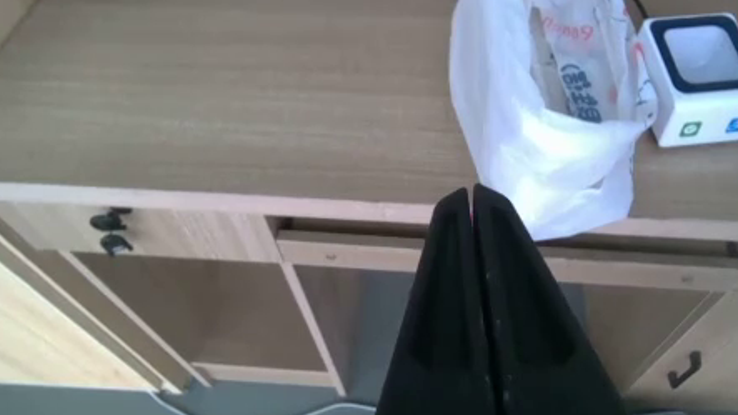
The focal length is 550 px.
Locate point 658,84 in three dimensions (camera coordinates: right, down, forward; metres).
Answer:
(0.258, -0.110, 0.468)

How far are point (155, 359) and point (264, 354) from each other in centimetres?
18.0

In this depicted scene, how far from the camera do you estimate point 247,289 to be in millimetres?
1085

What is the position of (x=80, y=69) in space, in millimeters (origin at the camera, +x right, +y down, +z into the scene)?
(-296, -142, 592)

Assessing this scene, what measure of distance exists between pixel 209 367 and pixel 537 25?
2.651ft

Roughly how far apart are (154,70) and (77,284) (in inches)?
12.82

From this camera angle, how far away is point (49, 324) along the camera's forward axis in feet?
2.558

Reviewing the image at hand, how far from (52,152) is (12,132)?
52mm

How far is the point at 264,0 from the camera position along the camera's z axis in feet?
2.156

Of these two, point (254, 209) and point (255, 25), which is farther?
point (255, 25)

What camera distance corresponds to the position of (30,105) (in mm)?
562

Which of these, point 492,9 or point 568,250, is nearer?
point 492,9

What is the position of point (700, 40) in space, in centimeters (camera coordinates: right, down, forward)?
(30.5, -15.4, 48.1)

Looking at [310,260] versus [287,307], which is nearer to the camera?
[310,260]

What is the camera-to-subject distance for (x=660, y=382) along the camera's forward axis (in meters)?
0.801

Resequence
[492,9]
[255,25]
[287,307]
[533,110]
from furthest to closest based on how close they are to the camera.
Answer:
[287,307]
[255,25]
[492,9]
[533,110]

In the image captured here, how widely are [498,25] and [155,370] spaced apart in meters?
0.840

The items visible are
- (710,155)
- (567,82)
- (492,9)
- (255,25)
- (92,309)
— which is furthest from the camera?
(92,309)

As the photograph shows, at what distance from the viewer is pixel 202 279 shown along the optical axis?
1024mm

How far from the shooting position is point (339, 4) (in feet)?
2.121

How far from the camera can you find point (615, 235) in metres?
0.536

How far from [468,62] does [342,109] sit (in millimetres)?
134

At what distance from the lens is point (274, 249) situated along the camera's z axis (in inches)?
22.72
